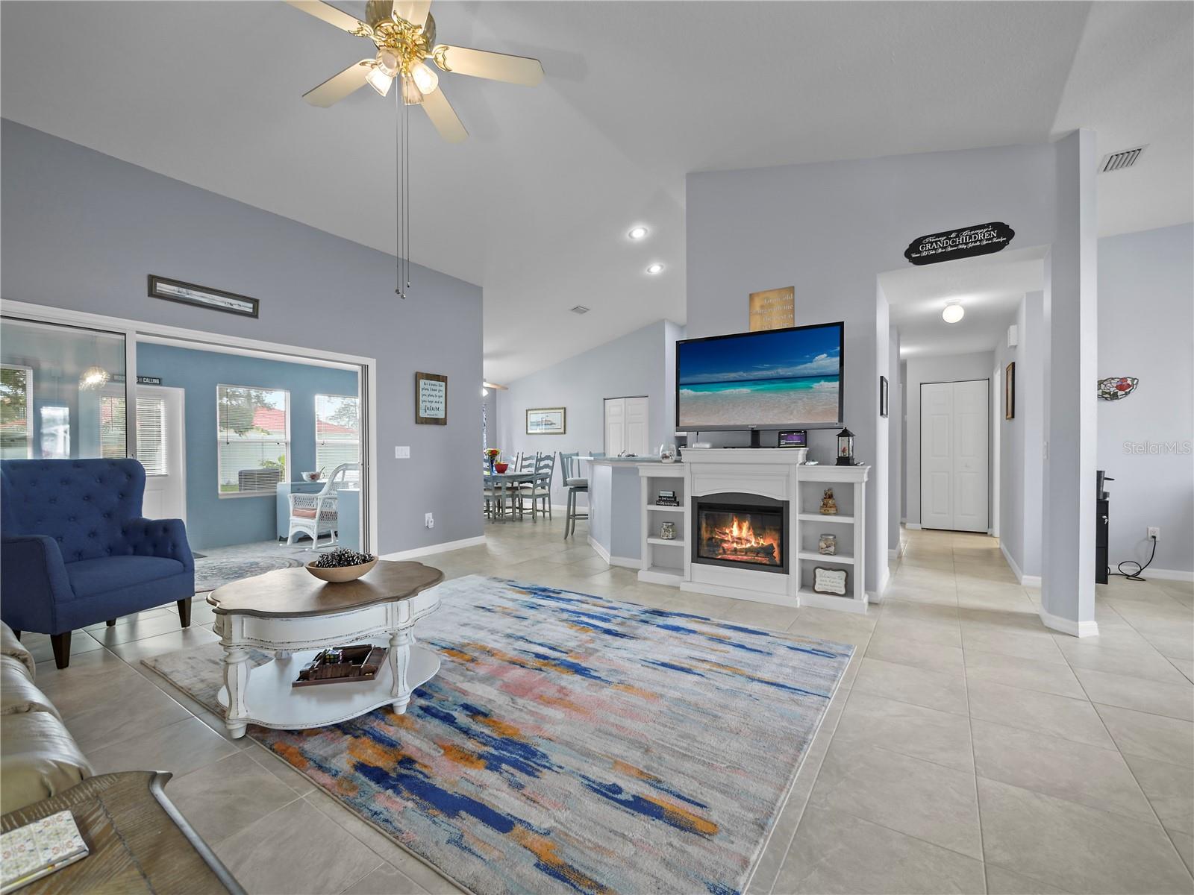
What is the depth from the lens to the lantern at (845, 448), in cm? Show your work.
Edge pixels: (846, 427), (846, 465)
Real size across the line of sight ≈ 27.8 cm
Apparent size = 465 - 427 = 38 px
Focal length ≈ 480 px
Depth = focal length × real size / apparent size = 480 × 27.8 / 38 = 351.2 cm
